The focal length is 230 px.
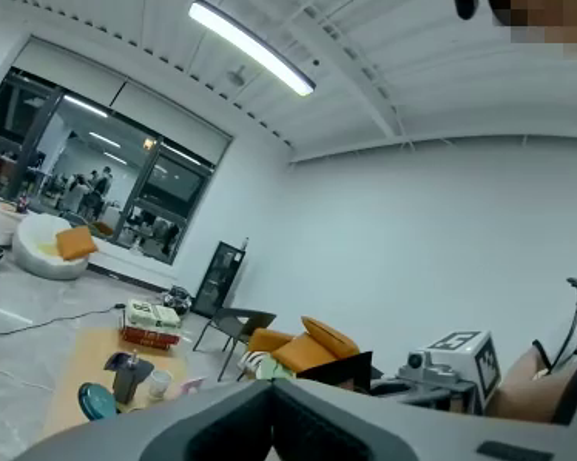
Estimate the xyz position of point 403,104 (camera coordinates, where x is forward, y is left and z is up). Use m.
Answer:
(2.044, -1.087, 1.225)

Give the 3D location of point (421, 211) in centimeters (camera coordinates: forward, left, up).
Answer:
(191.0, -115.1, 18.7)

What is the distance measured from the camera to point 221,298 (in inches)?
117.35

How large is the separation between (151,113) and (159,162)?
70.2 centimetres

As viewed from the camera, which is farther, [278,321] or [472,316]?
[278,321]

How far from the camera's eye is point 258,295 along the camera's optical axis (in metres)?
3.107

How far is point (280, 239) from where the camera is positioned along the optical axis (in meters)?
3.266

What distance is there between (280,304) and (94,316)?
1982mm

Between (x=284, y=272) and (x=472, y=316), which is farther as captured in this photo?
(x=284, y=272)

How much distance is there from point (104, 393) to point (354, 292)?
2.056m

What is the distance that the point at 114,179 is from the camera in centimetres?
276.1

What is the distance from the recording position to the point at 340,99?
7.751ft

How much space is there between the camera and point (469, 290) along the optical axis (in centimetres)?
138.7

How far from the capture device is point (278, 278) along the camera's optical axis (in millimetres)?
2933

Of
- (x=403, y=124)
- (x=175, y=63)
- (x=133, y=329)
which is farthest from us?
(x=175, y=63)

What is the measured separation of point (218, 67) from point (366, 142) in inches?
75.98

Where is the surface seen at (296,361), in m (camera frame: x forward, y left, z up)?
(1.397, -0.067, -0.871)

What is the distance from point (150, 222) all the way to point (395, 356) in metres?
3.327

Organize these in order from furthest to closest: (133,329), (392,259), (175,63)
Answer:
(175,63) → (392,259) → (133,329)

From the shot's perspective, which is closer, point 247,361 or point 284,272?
point 247,361

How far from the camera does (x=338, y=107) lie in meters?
2.485

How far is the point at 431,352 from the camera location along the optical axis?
213 mm

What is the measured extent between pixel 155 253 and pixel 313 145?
280.9 cm
